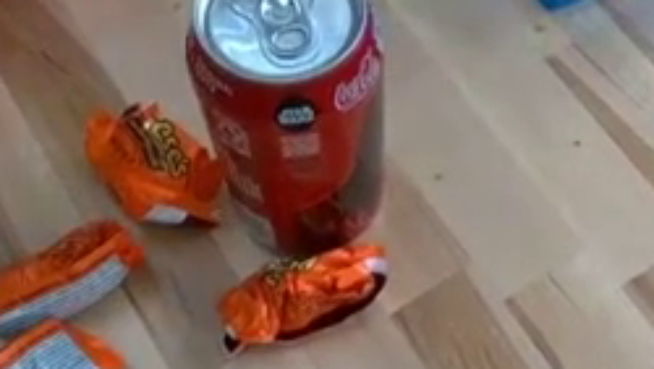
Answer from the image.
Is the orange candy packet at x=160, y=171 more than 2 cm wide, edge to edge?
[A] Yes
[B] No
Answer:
A
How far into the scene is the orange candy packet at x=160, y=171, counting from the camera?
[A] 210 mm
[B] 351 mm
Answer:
B
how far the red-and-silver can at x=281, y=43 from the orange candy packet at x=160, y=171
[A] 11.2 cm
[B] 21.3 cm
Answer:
A
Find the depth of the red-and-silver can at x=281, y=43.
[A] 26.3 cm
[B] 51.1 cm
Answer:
A
